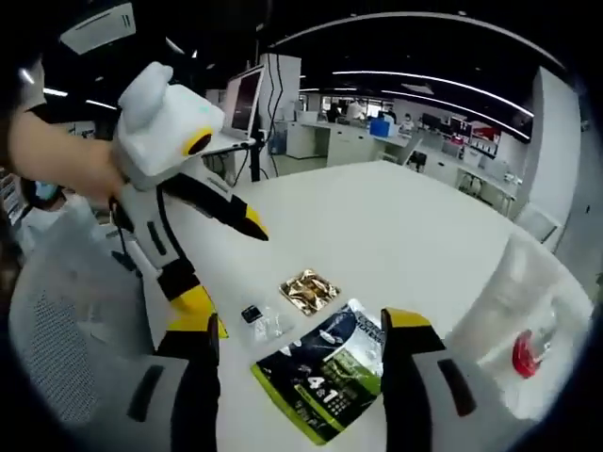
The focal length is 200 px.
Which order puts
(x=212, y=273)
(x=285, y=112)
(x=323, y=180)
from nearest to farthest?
(x=212, y=273) < (x=323, y=180) < (x=285, y=112)

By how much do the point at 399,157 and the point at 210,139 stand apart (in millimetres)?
2370

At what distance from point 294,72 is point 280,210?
4673 mm

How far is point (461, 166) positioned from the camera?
1655 millimetres

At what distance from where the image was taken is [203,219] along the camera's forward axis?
0.413 metres

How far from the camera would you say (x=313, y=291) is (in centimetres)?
26.8

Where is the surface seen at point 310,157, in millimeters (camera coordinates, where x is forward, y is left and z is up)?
(3739, -214, 1341)

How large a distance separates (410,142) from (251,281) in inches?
91.19

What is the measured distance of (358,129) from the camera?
2916 mm

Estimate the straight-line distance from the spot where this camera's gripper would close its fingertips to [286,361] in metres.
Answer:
0.106

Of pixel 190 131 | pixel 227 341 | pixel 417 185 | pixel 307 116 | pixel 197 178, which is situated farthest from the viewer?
pixel 307 116

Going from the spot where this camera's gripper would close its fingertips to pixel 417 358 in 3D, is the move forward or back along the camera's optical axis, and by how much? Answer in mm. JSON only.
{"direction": "back", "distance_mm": 73}

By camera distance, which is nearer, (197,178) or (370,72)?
(197,178)

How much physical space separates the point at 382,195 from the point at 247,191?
0.413 m

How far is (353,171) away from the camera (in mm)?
777

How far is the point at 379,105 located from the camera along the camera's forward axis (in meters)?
4.407

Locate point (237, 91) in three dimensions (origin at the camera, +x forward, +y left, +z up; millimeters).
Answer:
(572, 222, 484)

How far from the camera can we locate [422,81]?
3.242 meters

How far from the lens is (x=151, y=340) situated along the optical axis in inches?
6.65

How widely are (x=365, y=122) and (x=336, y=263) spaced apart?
407.2cm

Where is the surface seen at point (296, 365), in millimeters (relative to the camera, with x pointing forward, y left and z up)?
(172, 3, -148)

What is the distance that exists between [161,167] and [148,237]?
0.172ft

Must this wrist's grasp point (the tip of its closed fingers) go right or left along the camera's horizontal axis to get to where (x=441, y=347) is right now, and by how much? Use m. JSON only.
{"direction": "right", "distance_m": 0.049}

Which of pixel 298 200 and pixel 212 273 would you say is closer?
pixel 212 273

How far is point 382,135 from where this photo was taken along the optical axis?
8.071ft

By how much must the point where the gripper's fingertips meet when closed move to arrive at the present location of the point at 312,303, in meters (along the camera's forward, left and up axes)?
(0.122, -0.006, -0.048)

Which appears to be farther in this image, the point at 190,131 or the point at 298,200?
the point at 298,200
